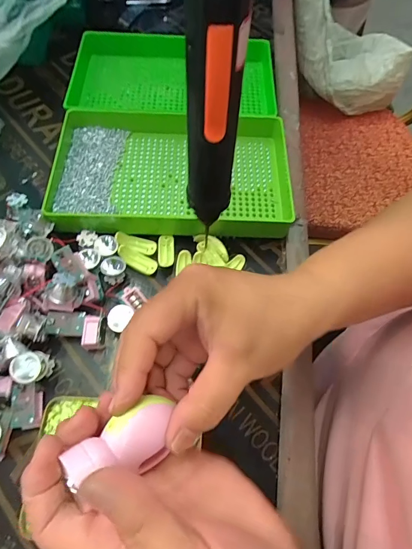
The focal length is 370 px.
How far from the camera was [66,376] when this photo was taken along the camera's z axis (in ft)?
1.06

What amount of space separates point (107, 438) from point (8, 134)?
41.1 cm

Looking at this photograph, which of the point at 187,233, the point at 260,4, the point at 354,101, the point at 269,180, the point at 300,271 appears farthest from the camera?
the point at 354,101

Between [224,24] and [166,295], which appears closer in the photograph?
[224,24]

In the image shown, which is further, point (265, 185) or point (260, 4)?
point (260, 4)

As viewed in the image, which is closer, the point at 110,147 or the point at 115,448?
the point at 115,448

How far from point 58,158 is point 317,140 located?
2.077 ft

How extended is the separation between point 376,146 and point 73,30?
0.67 metres

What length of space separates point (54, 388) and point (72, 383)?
16 mm

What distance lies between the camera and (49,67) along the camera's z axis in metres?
0.51

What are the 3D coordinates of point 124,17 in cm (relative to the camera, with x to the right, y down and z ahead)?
(-11.6, -36.6, 52.7)

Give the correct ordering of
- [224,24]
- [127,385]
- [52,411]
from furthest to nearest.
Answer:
[52,411] > [127,385] > [224,24]

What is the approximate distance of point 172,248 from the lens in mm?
385

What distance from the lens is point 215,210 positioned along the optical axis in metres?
0.29

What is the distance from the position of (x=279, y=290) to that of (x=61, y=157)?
1.014ft

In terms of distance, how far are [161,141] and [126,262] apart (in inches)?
6.48

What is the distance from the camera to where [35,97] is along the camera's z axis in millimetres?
485

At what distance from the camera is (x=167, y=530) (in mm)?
150

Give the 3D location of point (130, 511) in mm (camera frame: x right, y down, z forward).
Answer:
(-31, 97, 150)

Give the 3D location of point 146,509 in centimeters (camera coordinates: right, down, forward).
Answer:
(-2.5, 9.7, 15.2)

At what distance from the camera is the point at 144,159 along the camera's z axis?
42.6cm

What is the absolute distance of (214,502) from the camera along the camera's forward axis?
0.19 metres

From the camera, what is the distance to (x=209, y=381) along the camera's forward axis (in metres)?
0.20
